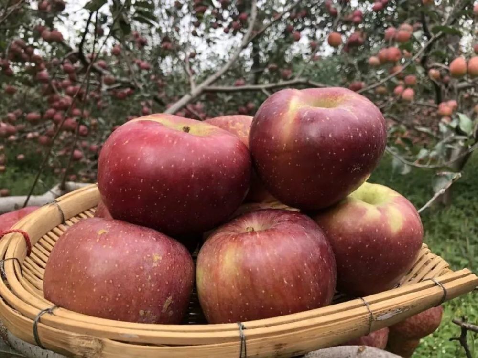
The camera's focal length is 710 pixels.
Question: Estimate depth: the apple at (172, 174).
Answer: 39.5 cm

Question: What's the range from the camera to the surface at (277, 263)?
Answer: 37.4 cm

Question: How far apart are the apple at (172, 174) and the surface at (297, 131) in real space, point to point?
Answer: 7.4 cm

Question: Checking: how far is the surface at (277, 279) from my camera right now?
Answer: 37.2 cm

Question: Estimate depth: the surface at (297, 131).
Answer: 40.1 cm

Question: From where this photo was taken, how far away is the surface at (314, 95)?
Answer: 43.4 cm

